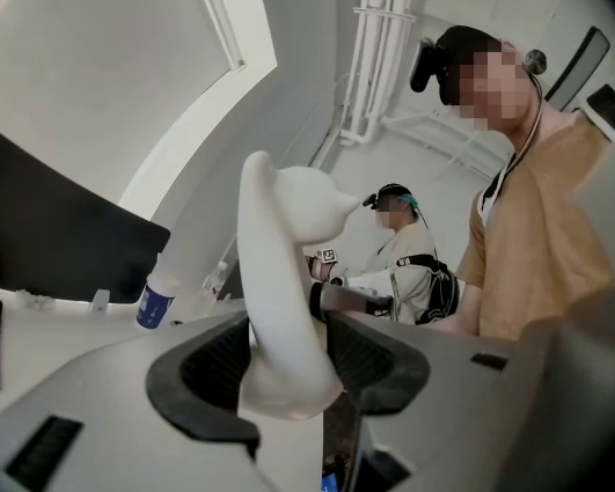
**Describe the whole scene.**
A gripper with black ridged jaws holds a smooth white object in a bright room with pale walls and white pipes. Two people wearing dark headgear are on the right, one in a tan top and the other in a light top with black straps. A blue and white cup stands on a light surface to the left, near a dark panel.

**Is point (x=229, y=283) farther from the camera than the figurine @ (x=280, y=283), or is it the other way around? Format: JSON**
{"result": "point (x=229, y=283)"}

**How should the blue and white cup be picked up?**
Grip it gently around its sides and keep it upright, so it isn't crushed and anything inside doesn't spill.

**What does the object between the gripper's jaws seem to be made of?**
It seems to be made of a smooth, hard material such as plastic or ceramic.

